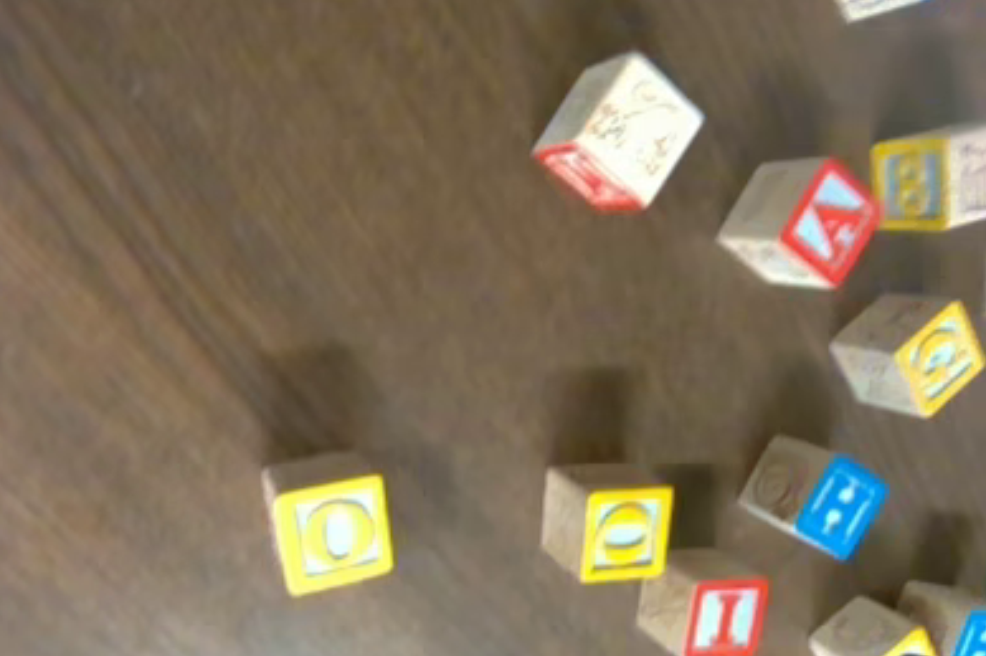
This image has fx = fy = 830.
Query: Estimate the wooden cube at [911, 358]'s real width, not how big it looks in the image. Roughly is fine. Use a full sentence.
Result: From the image, the width of the wooden cube at [911, 358] is estimated at 5 cm.
